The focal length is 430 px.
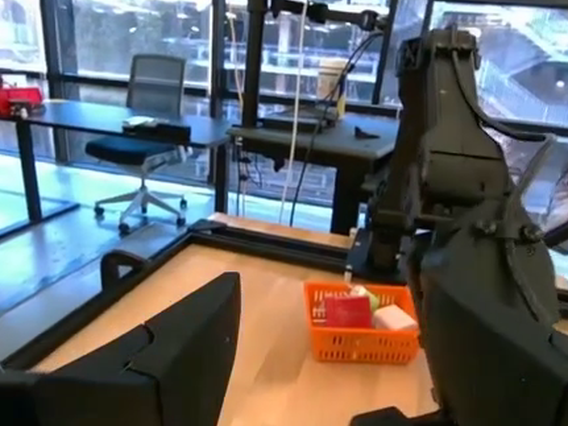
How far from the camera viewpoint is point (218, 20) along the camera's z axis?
3366 millimetres

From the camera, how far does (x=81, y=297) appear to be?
2.18 m

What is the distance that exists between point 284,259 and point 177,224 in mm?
2427

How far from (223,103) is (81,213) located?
1.40m

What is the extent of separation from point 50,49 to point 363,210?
11.890 feet

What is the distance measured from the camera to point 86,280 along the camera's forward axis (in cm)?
233.4

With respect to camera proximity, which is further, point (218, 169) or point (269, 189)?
point (269, 189)

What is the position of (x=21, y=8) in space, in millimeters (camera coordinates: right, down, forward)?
(-2195, -1709, 3585)

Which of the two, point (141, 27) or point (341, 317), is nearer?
point (341, 317)

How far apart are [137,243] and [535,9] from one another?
3.10 metres

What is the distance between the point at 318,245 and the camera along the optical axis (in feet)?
2.76

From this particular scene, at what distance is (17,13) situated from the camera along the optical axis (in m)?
3.60

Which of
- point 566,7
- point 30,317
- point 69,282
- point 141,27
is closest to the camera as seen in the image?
point 30,317

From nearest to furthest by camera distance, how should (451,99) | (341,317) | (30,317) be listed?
(451,99) → (341,317) → (30,317)

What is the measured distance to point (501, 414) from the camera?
7.1cm

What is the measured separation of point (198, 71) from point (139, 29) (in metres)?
0.60

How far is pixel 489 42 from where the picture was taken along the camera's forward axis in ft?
9.80

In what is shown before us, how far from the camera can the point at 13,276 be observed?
7.528 ft

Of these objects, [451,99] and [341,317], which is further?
[341,317]

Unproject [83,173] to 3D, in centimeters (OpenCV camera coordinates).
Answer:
(-183.6, -36.1, 392.9)

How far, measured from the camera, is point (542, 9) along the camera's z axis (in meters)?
2.86

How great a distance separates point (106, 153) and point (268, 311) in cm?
248.6

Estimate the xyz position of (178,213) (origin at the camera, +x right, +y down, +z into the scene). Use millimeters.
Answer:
(-772, 1, 3141)
